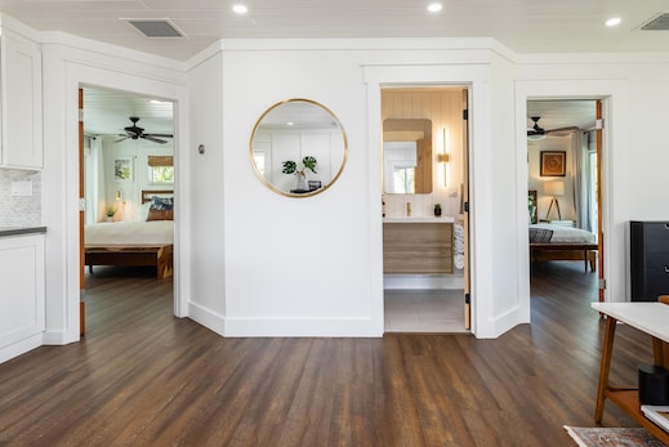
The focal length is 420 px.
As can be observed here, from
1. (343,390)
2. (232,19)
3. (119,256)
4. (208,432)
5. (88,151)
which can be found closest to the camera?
(208,432)

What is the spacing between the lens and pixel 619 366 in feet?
9.58

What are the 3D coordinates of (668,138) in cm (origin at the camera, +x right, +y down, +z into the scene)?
(309, -79, 399)

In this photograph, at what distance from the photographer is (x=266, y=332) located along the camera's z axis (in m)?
3.48

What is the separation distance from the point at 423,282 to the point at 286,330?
2.36m

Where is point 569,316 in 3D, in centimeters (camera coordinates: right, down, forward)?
(224, 88, 414)

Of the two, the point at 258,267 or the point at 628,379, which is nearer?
the point at 628,379

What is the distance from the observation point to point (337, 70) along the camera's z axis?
343cm

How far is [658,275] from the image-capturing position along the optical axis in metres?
3.74

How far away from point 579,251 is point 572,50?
151 inches

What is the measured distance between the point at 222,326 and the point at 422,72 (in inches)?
105

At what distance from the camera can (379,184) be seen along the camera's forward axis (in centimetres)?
347

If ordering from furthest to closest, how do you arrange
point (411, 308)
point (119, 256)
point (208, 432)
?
point (119, 256) > point (411, 308) > point (208, 432)

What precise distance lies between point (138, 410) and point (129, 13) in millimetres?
2578

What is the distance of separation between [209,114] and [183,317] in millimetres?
1941

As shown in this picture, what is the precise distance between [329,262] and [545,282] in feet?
12.0

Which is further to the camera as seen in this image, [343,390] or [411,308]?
[411,308]

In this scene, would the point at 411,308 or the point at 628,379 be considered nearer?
the point at 628,379

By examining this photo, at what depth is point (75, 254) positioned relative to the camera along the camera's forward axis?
3.36m

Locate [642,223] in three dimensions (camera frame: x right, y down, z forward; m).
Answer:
(2.67, 0.00, 3.74)

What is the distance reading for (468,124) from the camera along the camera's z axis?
3.58 metres

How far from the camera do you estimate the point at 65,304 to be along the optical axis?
3293mm

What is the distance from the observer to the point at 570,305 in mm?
4535
